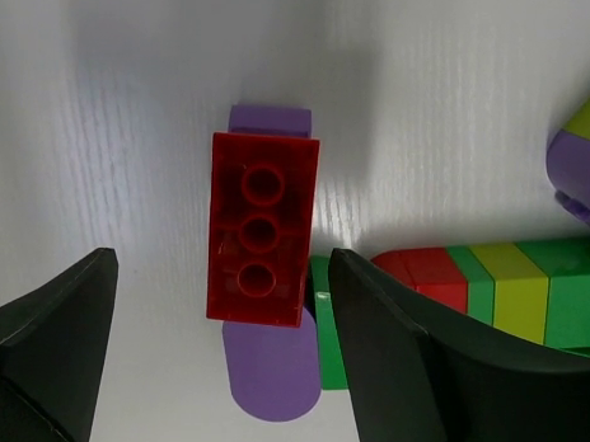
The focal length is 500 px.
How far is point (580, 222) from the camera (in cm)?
20.5
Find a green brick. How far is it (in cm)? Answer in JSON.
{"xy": [332, 372], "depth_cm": 20.4}
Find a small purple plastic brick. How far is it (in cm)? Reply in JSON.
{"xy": [248, 118], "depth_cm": 19.0}
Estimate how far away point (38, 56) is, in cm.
20.5
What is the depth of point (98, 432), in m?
0.266
